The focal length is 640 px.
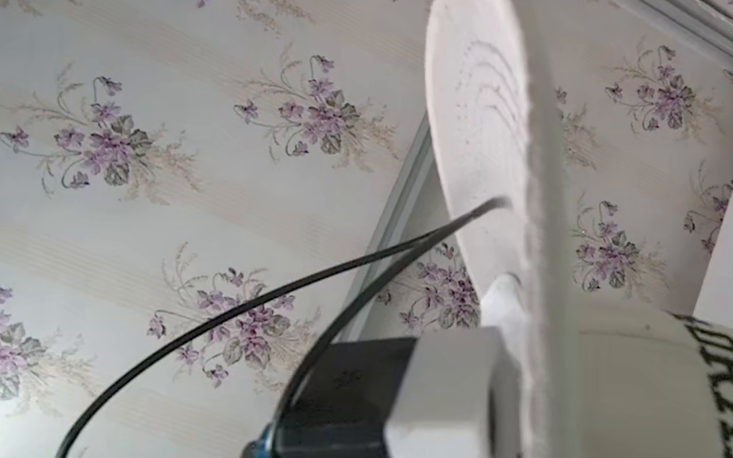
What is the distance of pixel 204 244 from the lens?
0.775 metres

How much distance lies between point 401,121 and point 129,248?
30.8cm

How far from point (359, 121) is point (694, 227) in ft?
1.503

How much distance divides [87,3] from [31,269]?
259 millimetres

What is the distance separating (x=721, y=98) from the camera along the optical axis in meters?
0.787

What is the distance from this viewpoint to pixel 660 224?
78.9 cm

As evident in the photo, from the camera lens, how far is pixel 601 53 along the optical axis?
2.564ft

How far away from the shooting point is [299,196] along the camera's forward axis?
0.777 m

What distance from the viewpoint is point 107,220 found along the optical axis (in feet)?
2.524

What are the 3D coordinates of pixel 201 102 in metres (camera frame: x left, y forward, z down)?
(0.167, 0.771, -0.132)

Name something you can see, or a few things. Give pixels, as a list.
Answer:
- brim (502, 160)

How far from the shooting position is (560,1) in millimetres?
777

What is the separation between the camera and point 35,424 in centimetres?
76.7

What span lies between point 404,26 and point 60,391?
19.76 inches

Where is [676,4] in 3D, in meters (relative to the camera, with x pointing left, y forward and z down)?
(-0.403, 0.755, -0.277)
